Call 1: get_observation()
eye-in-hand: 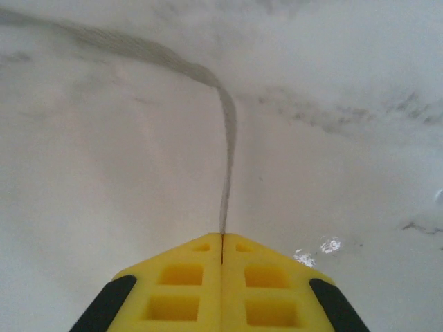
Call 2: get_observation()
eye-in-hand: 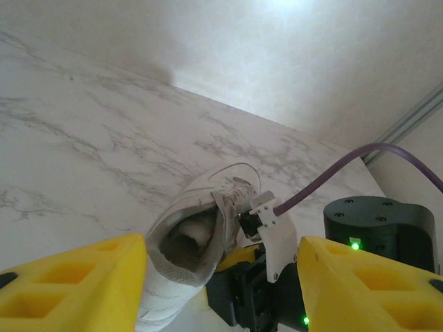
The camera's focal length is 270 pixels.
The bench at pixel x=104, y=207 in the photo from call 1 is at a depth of 10.6 centimeters.
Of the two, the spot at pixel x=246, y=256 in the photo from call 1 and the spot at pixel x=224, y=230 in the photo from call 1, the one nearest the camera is the spot at pixel x=246, y=256 in the photo from call 1.
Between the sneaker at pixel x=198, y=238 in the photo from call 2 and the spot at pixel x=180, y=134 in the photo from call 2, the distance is 25.3 centimeters.
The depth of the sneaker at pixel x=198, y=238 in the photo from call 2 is 28.1 centimeters.
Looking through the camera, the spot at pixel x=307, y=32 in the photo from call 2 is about 53.7 centimeters away.
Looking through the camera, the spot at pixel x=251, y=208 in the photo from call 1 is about 10.7 centimeters away.
